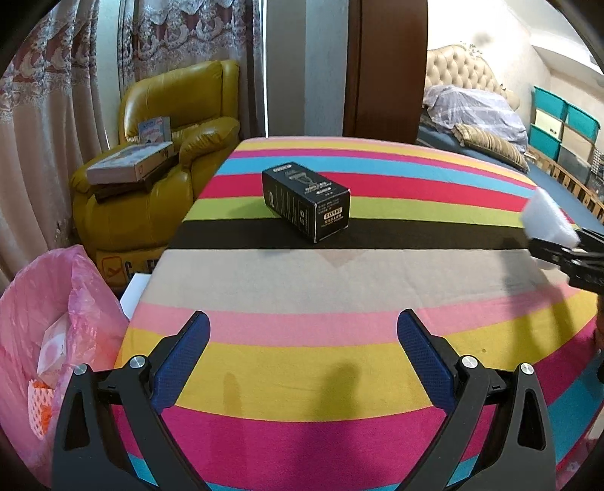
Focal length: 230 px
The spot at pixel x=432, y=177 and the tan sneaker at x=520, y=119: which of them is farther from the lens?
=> This image doesn't seem to have a tan sneaker in it.
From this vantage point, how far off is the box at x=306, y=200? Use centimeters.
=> I'd say 17.6 cm.
